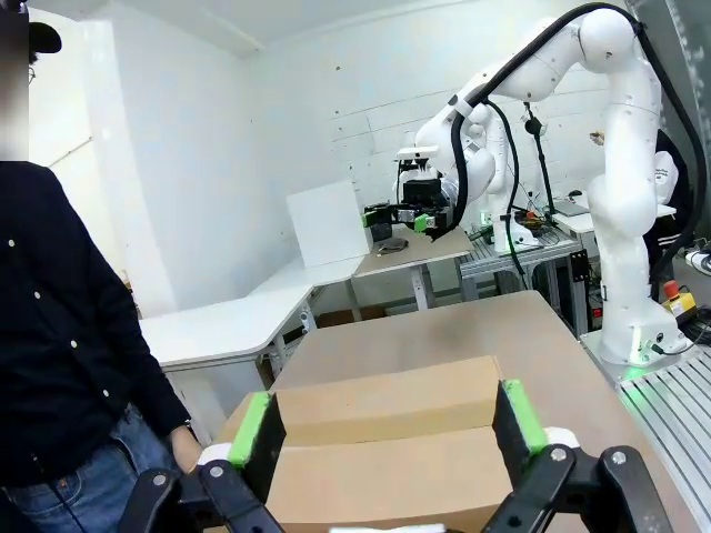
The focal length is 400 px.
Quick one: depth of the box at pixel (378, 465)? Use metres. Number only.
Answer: 0.345
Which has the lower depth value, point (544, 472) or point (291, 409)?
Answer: point (544, 472)
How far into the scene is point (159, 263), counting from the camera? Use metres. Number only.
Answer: 1.759
